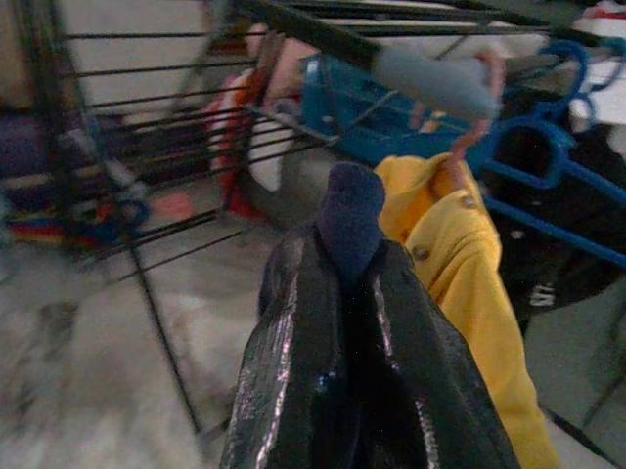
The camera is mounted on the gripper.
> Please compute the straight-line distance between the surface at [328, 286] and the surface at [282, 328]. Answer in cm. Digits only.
1.2
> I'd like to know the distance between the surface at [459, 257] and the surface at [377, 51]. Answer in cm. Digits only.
12.7
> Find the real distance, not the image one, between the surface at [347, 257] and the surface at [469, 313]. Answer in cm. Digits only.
17.9
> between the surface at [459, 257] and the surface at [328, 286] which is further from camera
surface at [459, 257]
